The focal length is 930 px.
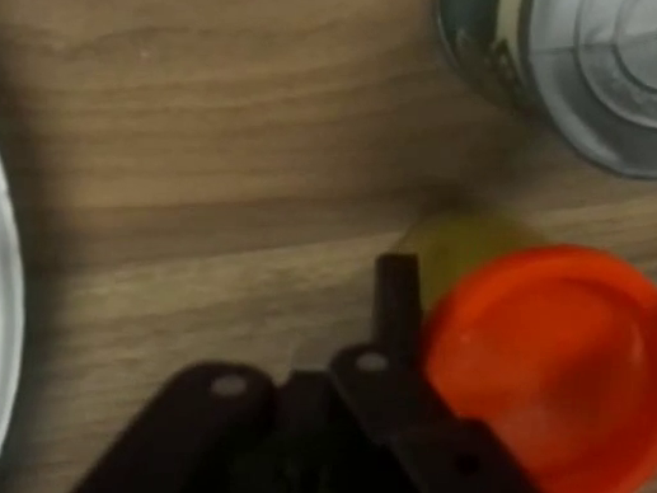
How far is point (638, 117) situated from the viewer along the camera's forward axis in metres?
0.134

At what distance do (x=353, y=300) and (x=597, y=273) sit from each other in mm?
70

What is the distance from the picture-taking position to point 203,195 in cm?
19.8

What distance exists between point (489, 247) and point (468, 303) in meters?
0.025

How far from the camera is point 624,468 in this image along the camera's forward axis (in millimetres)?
160

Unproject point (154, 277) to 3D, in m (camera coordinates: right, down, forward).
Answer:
(-0.037, 0.006, 0.203)

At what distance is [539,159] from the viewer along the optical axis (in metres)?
0.203

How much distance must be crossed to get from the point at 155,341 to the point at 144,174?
38mm

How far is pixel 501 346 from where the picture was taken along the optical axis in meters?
0.154

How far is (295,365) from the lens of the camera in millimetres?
213

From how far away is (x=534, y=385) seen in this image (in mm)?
157

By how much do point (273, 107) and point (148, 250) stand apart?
4.1cm

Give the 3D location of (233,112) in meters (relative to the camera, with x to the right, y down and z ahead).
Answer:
(-0.020, -0.028, 0.193)

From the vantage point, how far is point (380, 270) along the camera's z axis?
0.155 meters

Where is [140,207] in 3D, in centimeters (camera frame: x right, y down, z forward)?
(-3.9, -0.8, 19.8)

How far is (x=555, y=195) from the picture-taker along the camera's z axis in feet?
0.677

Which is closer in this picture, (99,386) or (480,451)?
(480,451)

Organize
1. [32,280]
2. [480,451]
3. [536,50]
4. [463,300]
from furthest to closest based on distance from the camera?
[32,280] > [463,300] > [536,50] > [480,451]

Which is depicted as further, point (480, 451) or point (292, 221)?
point (292, 221)

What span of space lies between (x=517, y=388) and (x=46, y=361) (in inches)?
4.14

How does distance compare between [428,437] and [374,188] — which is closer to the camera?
[428,437]

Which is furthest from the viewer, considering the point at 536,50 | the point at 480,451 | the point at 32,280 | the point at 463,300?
the point at 32,280

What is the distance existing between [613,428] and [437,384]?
0.033 metres
